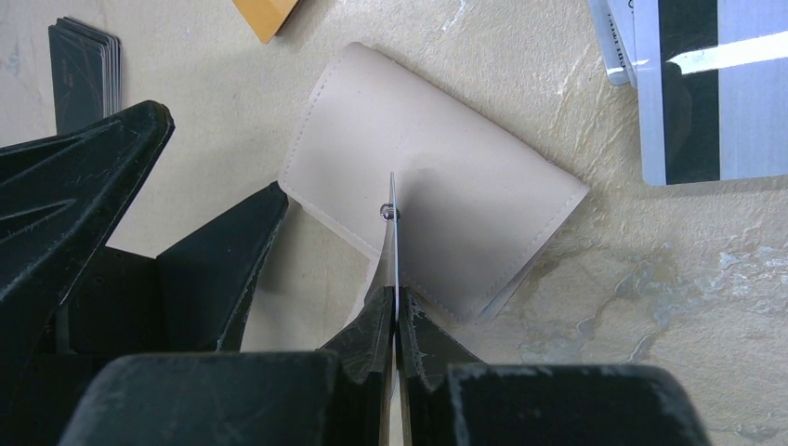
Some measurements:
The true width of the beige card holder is 0.075 m.
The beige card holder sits 0.153 m from the camera.
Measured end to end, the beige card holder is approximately 0.109 m.
